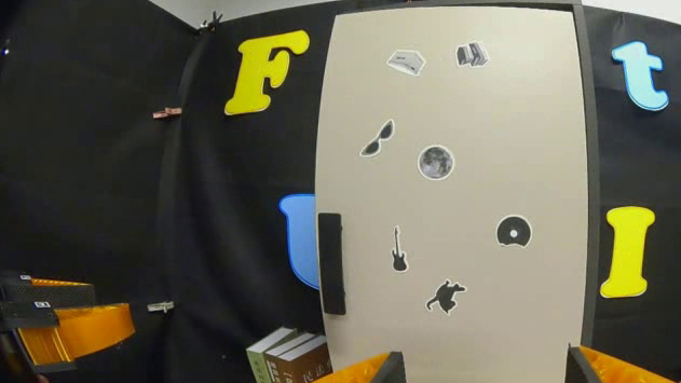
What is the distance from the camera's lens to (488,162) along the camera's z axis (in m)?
0.35

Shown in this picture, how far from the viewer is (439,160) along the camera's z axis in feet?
1.19

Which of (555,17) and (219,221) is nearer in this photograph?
(555,17)

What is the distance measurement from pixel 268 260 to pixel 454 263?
0.63m

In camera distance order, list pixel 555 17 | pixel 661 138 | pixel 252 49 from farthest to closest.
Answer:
pixel 252 49, pixel 661 138, pixel 555 17

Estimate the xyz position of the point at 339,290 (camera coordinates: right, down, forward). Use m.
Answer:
(-0.007, 0.124, 0.379)

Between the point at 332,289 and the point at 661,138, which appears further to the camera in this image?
the point at 661,138

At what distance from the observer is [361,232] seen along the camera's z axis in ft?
1.26

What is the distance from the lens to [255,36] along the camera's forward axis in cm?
93.4

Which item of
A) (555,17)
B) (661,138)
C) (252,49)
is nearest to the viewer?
(555,17)

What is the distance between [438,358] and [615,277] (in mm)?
645

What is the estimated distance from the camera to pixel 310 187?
83.4 centimetres

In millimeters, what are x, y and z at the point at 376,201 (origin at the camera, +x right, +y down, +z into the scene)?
(39, 12, 380)

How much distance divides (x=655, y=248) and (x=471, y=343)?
70.0 centimetres

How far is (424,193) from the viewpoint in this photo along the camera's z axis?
36.5cm

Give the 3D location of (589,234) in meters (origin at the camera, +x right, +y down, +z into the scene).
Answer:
(0.275, 0.057, 0.312)

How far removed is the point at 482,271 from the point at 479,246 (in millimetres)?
32

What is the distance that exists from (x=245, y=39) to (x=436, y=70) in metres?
0.80

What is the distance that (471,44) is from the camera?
36.1cm

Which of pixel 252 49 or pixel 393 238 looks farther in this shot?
pixel 252 49

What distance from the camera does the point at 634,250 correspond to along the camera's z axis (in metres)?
0.62

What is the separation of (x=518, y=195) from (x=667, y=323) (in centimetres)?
81.8

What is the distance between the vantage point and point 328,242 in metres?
0.39
